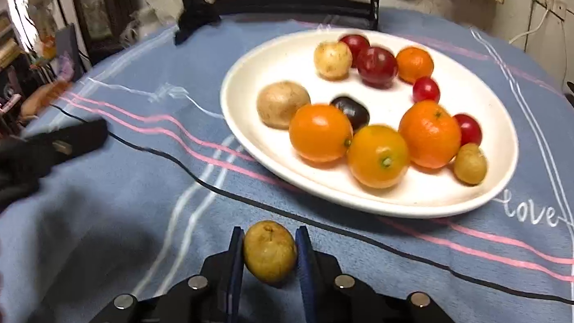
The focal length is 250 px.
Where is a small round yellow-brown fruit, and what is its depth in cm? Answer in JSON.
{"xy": [270, 251], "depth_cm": 10.7}
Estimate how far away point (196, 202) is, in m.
0.157
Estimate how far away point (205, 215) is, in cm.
15.2
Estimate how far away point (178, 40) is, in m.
0.388
